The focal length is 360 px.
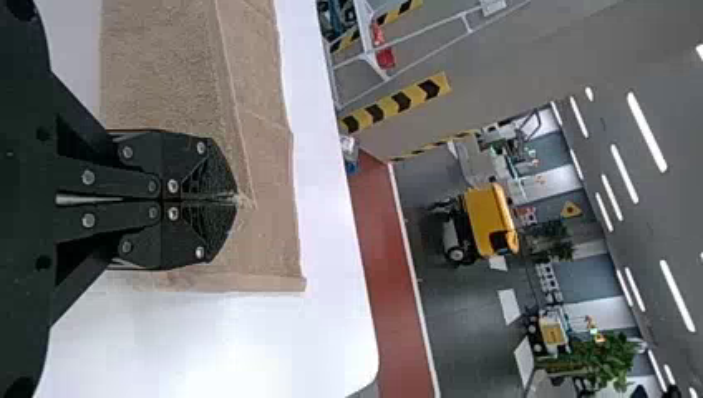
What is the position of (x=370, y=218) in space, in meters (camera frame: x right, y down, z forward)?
(0.097, 0.146, 2.569)

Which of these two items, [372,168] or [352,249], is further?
[372,168]

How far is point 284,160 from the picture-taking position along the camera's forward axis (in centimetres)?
42.3

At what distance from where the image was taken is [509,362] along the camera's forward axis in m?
5.26

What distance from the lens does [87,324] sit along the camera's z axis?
227 mm

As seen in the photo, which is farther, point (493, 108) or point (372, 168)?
point (372, 168)

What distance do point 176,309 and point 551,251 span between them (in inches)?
575.89

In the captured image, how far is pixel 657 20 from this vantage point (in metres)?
1.88

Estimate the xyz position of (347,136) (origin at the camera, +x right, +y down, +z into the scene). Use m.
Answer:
(-0.060, -0.381, 2.262)

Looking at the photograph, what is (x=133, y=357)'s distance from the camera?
0.798 feet

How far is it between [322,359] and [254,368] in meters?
0.10

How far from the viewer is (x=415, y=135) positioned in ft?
8.75

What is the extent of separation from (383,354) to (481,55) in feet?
6.02

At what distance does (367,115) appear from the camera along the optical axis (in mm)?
2357

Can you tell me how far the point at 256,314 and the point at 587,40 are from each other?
7.575ft

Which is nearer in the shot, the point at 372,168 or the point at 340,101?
the point at 340,101

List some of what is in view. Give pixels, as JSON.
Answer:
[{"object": "towel", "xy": [269, 199]}]

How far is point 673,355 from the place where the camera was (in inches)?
316.35
